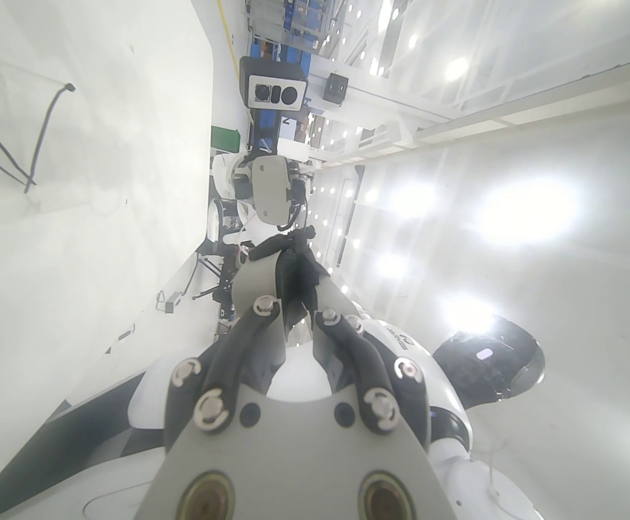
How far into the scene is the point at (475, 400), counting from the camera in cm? 51.7 cm
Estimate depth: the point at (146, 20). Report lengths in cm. 32.2 cm
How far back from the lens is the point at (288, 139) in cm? 574.3 cm
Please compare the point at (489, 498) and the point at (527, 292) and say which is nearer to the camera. The point at (489, 498)
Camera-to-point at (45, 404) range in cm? 23.4 cm
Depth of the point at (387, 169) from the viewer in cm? 571.8 cm
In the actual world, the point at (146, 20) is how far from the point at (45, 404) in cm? 51.2 cm
